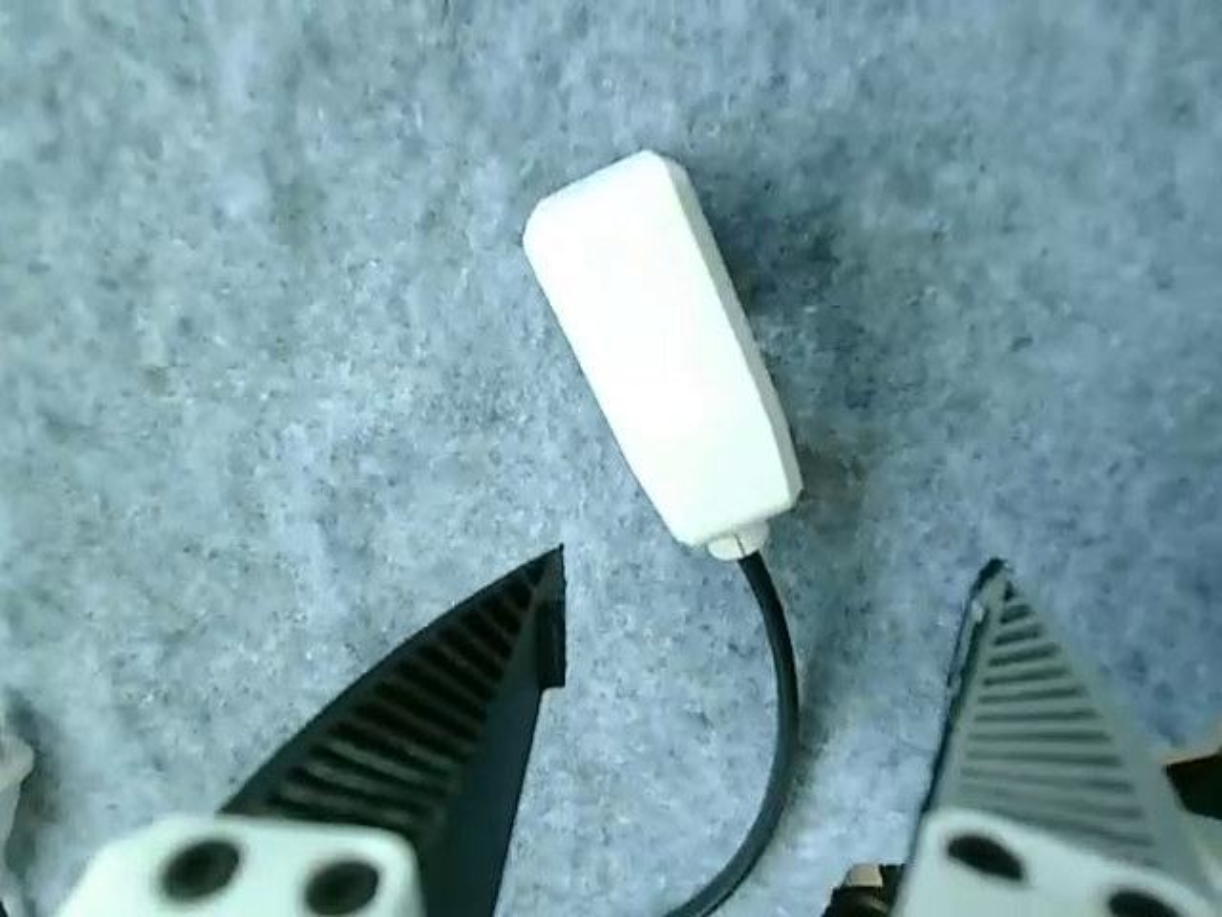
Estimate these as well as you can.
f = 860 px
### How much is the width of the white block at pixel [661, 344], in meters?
approximately 0.022 meters

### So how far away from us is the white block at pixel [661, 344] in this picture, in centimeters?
approximately 10.7 centimeters

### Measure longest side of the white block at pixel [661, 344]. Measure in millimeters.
approximately 56 millimeters

